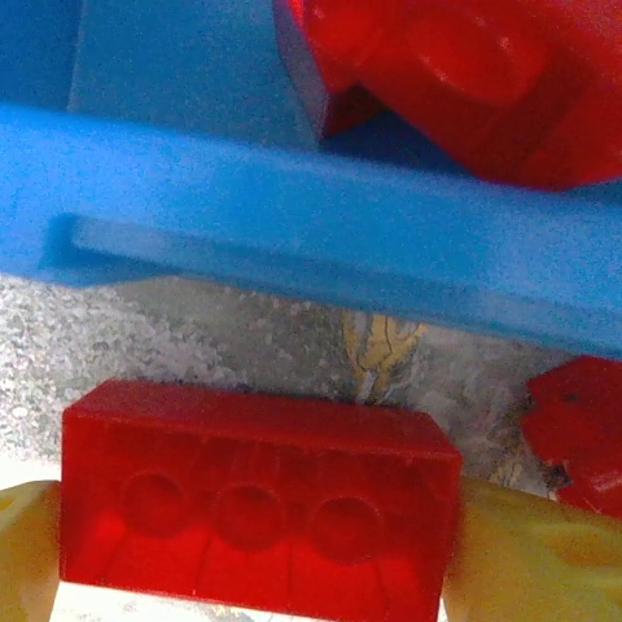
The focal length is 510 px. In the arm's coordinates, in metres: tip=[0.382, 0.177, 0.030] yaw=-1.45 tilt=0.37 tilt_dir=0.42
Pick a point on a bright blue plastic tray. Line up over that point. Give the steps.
Bright blue plastic tray: pixel (215, 220)
Where the gripper would land: (248, 503)
Offset right in the image ≈ 0.002 m
Offset up in the image ≈ 0.047 m
Image right, in the arm's axes = (cos(yaw), sin(yaw)) = (cos(-1.45), sin(-1.45)) = (0.121, -0.993)
Image up, in the arm's axes = (-sin(yaw), cos(yaw)) = (0.993, 0.121)
Move = offset right × image right + offset up × image up = 0.002 × (0.121, -0.993) + 0.047 × (0.993, 0.121) = (0.047, 0.004) m
Goal = tip + move = (0.382, 0.177) + (0.047, 0.004) = (0.429, 0.181) m
Distance to move = √(0.047² + 0.004²) = 0.047 m
Lined up to begin with (within 0.02 m)? 0.047 ≥ 0.02, so no
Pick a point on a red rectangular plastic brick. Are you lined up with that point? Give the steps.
Red rectangular plastic brick: pixel (261, 499)
Where the gripper would land: (248, 503)
Offset right in the image ≈ 0.003 m
Offset up in the image ≈ 0.006 m
Image right, in the arm's axes = (cos(yaw), sin(yaw)) = (cos(-1.45), sin(-1.45)) = (0.121, -0.993)
Image up, in the arm's axes = (-sin(yaw), cos(yaw)) = (0.993, 0.121)
Move = offset right × image right + offset up × image up = 0.003 × (0.121, -0.993) + 0.006 × (0.993, 0.121) = (0.006, -0.002) m
Goal = tip + move = (0.382, 0.177) + (0.006, -0.002) = (0.388, 0.175) m
Distance to move = √(0.006² + (-0.002)²) = 0.006 m
Lined up (within 0.02 m)? 0.006 < 0.02, so yes
